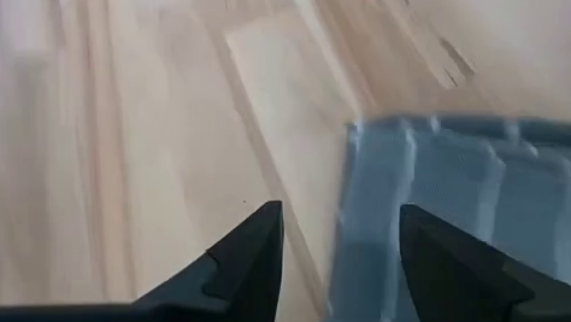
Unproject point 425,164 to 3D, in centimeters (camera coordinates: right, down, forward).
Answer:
(6.2, 0.2, 16.8)

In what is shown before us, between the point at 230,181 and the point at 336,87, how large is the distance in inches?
2.72

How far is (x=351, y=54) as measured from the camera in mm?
198

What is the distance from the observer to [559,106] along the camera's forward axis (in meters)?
0.170

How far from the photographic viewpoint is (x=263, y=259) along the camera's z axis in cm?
7.7

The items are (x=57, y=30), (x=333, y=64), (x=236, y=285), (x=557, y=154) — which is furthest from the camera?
(x=57, y=30)

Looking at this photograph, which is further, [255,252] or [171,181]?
[171,181]

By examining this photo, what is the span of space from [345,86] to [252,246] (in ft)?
0.431

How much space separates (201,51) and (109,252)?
11.1 centimetres

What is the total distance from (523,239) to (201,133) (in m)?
0.148

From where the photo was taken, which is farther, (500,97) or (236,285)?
(500,97)

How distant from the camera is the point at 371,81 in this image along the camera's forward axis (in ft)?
0.623

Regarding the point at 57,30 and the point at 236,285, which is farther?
the point at 57,30

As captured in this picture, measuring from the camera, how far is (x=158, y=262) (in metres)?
0.170

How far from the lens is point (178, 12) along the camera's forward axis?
0.227 metres

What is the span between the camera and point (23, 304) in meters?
0.171

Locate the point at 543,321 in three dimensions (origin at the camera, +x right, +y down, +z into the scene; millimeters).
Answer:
(34, 21, 50)

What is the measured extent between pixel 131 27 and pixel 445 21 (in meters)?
0.175

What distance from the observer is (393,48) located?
19.6cm

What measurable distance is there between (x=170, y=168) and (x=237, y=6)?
10.2 cm

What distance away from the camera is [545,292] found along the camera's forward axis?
0.196ft

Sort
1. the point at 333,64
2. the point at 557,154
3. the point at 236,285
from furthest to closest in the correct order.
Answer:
the point at 333,64, the point at 557,154, the point at 236,285

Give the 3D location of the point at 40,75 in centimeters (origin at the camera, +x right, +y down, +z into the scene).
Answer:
(-13.7, -4.8, 22.2)
